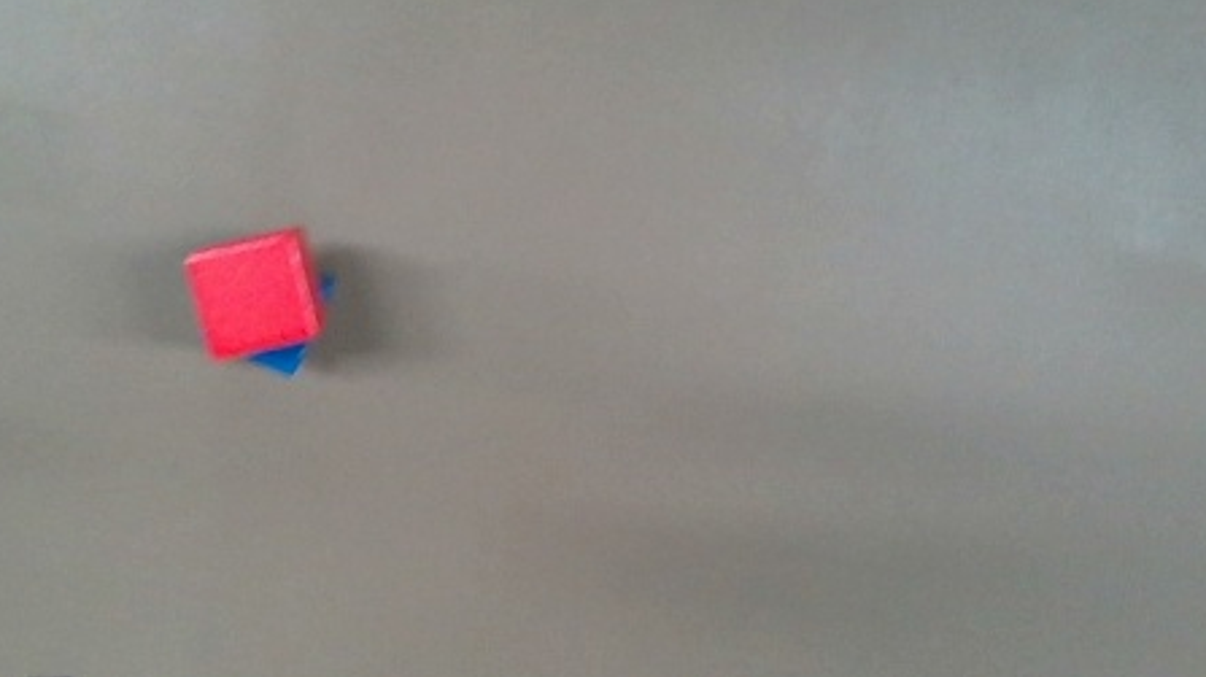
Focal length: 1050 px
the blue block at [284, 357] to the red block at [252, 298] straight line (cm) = 5.0
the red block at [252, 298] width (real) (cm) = 5.8
